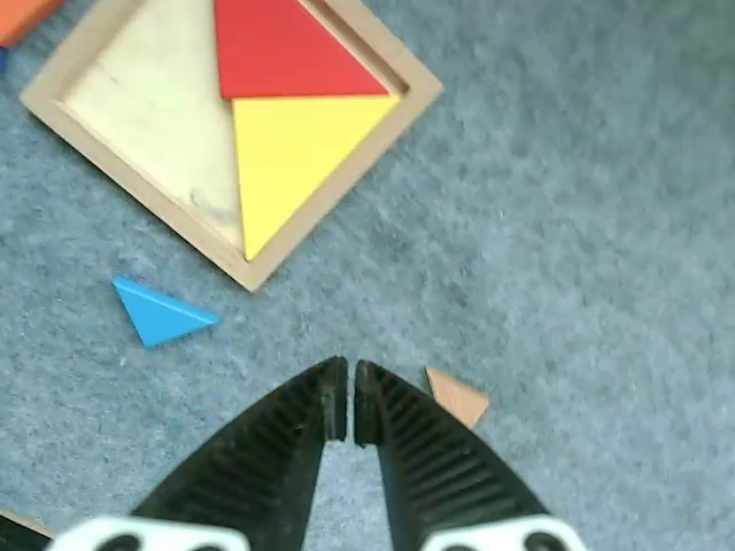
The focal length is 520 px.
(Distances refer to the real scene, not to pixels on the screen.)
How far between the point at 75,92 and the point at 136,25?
37 mm

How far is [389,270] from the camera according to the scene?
23.6 centimetres

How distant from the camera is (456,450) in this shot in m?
0.095

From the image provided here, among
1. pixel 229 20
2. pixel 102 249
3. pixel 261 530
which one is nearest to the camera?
pixel 261 530

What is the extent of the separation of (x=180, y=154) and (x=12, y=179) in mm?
72

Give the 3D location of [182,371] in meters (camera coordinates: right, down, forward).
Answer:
(-0.093, 0.045, 0.245)

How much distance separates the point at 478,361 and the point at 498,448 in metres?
0.048

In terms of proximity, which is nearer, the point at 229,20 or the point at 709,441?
the point at 229,20

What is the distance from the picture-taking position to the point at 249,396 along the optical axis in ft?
0.819

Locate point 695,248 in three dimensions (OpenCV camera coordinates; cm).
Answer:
(14.5, -1.3, 23.9)

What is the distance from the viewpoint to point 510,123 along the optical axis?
0.223m

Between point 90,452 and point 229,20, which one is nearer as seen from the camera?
point 229,20

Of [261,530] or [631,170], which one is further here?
[631,170]

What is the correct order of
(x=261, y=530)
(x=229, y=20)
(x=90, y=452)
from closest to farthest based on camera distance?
(x=261, y=530) < (x=229, y=20) < (x=90, y=452)

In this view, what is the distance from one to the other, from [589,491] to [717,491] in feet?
0.229

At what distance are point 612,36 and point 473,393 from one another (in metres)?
0.167

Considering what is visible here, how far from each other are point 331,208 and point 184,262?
7.0 centimetres

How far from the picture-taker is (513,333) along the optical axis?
9.61 inches

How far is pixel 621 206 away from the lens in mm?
233

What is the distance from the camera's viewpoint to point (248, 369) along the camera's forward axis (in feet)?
0.807

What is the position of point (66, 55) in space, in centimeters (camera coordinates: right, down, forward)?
(-12.3, -8.7, 20.4)

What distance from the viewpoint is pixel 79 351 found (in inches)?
9.47

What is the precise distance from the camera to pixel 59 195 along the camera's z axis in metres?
0.221
